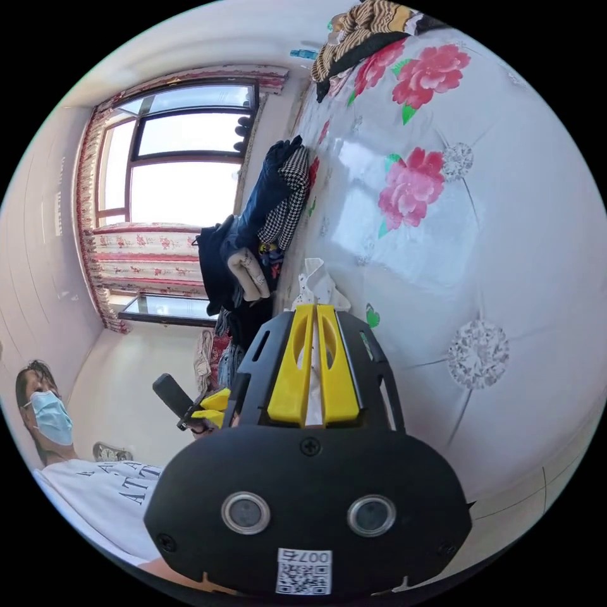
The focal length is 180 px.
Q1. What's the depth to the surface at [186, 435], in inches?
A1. 47.6 in.

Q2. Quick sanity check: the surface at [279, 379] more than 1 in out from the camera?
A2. Yes.

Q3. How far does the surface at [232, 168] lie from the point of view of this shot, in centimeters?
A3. 142.3 cm.

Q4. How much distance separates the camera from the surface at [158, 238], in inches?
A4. 55.3 in.

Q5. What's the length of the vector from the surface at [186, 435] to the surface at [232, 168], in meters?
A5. 2.683 m.

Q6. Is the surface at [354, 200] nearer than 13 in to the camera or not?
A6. Yes.

